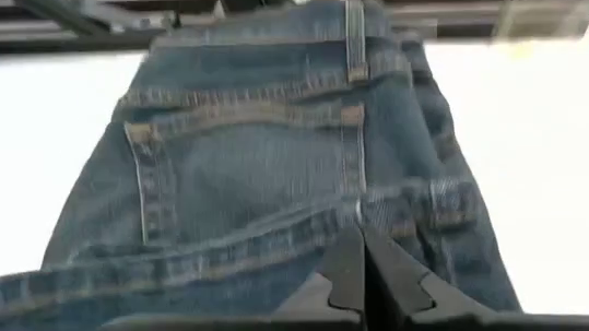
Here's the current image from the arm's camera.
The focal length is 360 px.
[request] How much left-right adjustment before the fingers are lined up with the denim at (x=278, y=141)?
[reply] Measured sideways from the fingers, the position of the denim at (x=278, y=141) is 3.8 cm to the left.
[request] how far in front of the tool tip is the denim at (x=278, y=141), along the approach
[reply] The axial distance from the jaws to the denim at (x=278, y=141) is 10.5 cm.
